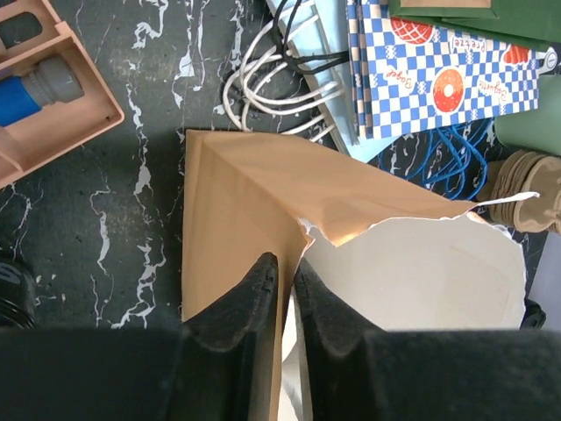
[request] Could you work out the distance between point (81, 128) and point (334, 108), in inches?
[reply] About 9.1 inches apart.
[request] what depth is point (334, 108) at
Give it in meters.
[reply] It's about 0.383 meters away.
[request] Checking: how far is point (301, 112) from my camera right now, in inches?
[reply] The depth is 15.8 inches.
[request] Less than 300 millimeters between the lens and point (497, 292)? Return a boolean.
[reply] true
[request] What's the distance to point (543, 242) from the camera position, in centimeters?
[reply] I'd say 70.5 centimeters.
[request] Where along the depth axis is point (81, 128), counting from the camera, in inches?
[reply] 12.2 inches or so.
